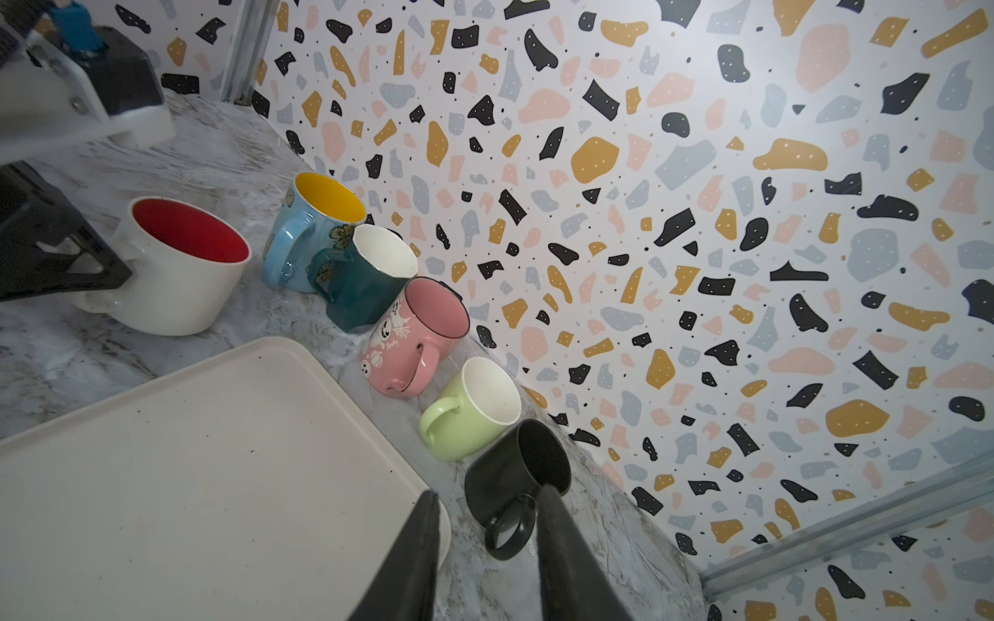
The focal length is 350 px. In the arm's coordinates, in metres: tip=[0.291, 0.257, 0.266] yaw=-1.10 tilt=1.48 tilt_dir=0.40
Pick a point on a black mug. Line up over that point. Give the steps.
Black mug: at (517, 473)
Where the gripper would land: below the image
Error right in the image ≈ 0.162 m
Error up in the image ≈ 0.159 m
Image right, in the arm's axes = (cos(yaw), sin(yaw)) = (cos(-1.10), sin(-1.10)) = (0.454, -0.891)
Image up, in the arm's axes = (-sin(yaw), cos(yaw)) = (0.891, 0.454)
Move = error right * image right + error up * image up = 0.162 * (0.454, -0.891) + 0.159 * (0.891, 0.454) = (0.215, -0.072) m
Goal = tip + move = (0.291, 0.257) + (0.215, -0.072) = (0.506, 0.185) m
Distance to move = sqrt(0.215^2 + (-0.072)^2) = 0.227 m
Lined up before the move (within 0.02 m)? 0.227 >= 0.02, so no
